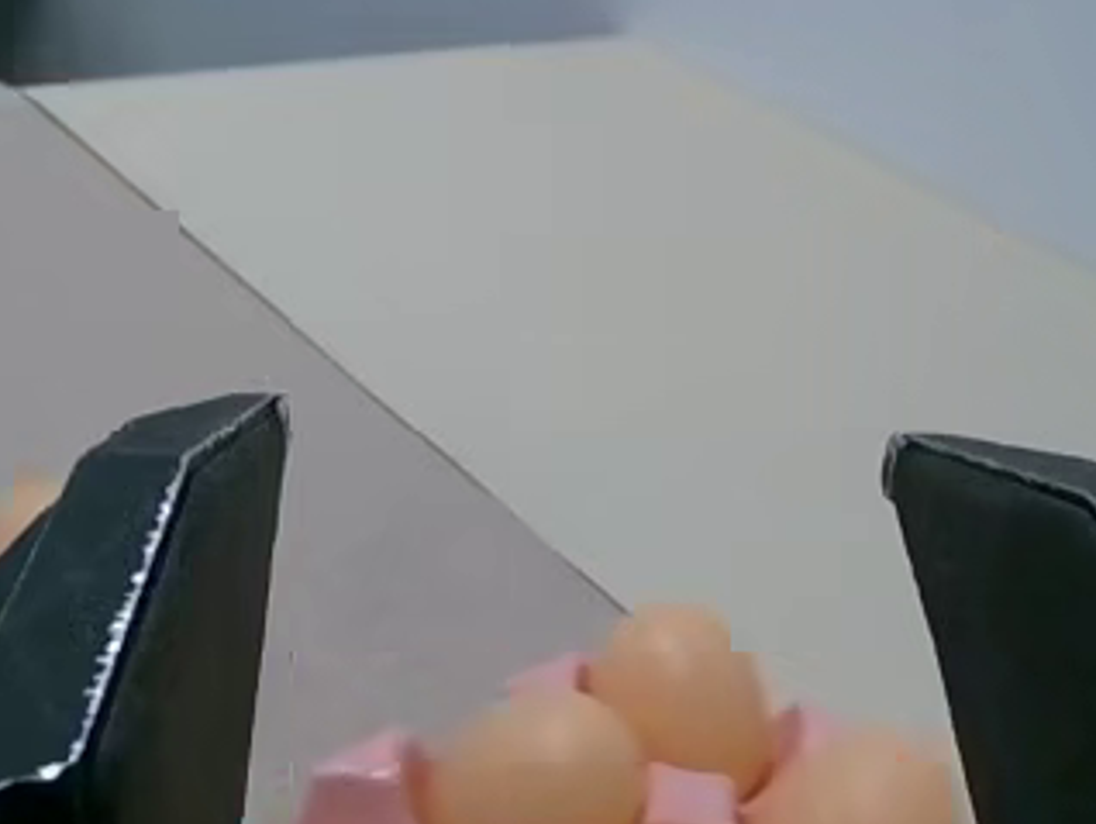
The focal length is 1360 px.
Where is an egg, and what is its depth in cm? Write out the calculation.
Pixel: (666, 670)
Opposite edges: (623, 621), (767, 774)
Apparent span = √((767 − 623)² + (774 − 621)²) = 210 px
True span ≈ 4.2 cm
Depth = focal length × true span ÷ apparent span = 1360 × 4.2 ÷ 210 = 27.2 cm
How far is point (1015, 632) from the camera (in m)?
0.083
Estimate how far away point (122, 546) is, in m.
0.069
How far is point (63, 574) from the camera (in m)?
0.068
